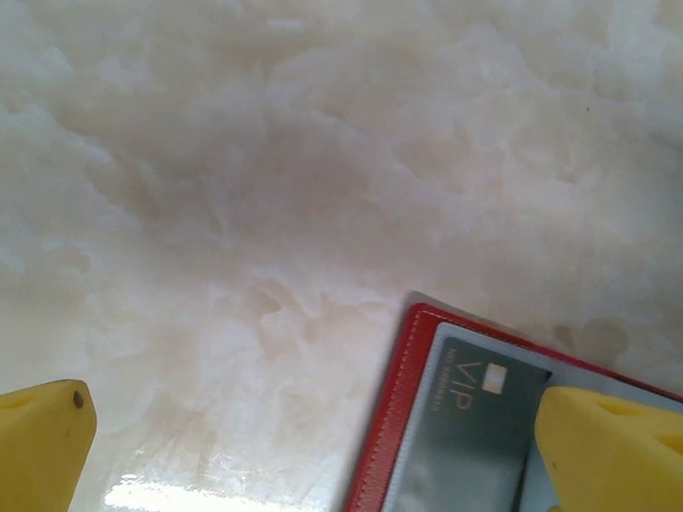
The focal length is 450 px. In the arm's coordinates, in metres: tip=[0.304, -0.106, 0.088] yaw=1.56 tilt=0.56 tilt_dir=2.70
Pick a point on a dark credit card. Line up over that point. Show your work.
Dark credit card: at (474, 433)
Where the gripper would land: (262, 345)
Offset right in the image ≈ 0.087 m
Offset up in the image ≈ -0.038 m
Image right, in the arm's axes = (cos(yaw), sin(yaw)) = (cos(1.56), sin(1.56)) = (0.011, 1.000)
Image up, in the arm's axes = (-sin(yaw), cos(yaw)) = (-1.000, 0.011)
Move = offset right × image right + offset up × image up = 0.087 × (0.011, 1.000) + (-0.038) × (-1.000, 0.011) = (0.039, 0.087) m
Goal = tip + move = (0.304, -0.106) + (0.039, 0.087) = (0.343, -0.019) m
Length of the move = √(0.039² + 0.087²) = 0.095 m
Lined up before the move (within 0.02 m)? 0.095 ≥ 0.02, so no
